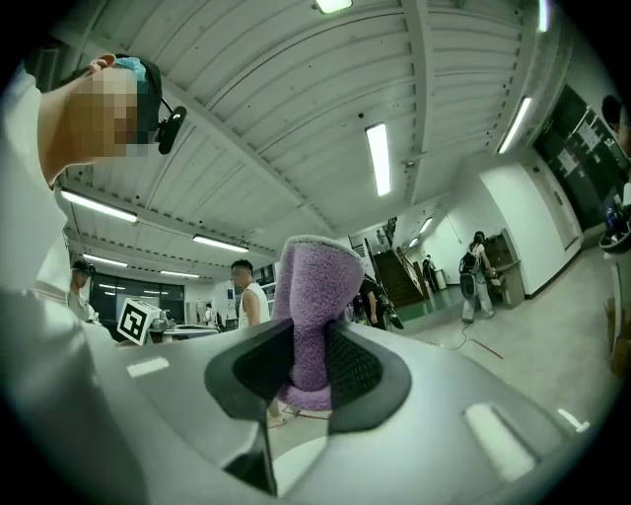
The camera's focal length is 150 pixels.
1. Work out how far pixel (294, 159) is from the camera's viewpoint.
1831 mm
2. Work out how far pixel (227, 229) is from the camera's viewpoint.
2990 mm
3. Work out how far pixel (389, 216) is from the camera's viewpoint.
3406 mm
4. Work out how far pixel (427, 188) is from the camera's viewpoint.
2868 mm
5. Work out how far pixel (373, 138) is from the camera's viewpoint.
1245 mm
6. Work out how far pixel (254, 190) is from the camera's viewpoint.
2224 mm
